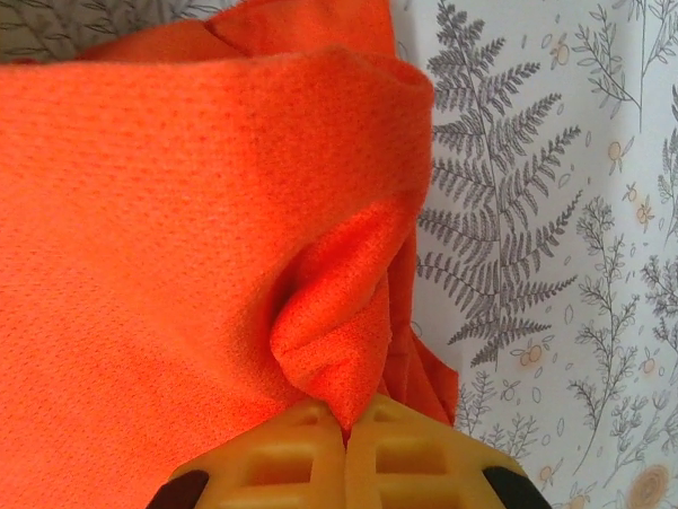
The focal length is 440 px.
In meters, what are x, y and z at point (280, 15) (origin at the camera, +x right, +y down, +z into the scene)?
(-0.018, -0.073, 0.132)

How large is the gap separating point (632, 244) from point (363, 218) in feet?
0.698

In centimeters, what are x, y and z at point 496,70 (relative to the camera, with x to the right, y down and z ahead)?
(6.4, -7.5, 17.7)

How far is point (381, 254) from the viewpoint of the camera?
0.267 feet

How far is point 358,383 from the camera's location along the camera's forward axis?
79 mm

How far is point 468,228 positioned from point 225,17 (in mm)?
123

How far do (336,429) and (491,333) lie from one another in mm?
151

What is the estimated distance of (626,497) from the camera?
0.282 meters

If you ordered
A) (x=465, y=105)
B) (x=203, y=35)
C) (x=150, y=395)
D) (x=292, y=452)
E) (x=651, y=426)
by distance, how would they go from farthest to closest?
(x=651, y=426) > (x=465, y=105) > (x=203, y=35) > (x=150, y=395) > (x=292, y=452)

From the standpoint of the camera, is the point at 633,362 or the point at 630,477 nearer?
the point at 633,362

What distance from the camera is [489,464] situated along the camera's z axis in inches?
2.51

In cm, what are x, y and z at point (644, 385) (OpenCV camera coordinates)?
(18.3, 7.8, 26.2)

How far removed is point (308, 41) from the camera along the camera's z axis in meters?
0.131

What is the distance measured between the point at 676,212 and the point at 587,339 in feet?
0.279

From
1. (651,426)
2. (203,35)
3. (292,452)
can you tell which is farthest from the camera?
(651,426)

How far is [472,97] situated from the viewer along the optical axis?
0.175m

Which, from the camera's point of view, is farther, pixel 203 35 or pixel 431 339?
pixel 431 339

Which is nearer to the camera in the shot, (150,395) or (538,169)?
(150,395)

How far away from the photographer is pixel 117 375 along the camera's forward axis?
104mm

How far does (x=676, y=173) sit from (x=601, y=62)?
82mm

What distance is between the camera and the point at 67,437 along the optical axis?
0.109 metres

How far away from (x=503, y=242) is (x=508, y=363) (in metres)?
0.063

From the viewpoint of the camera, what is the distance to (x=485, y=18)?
17.0 cm
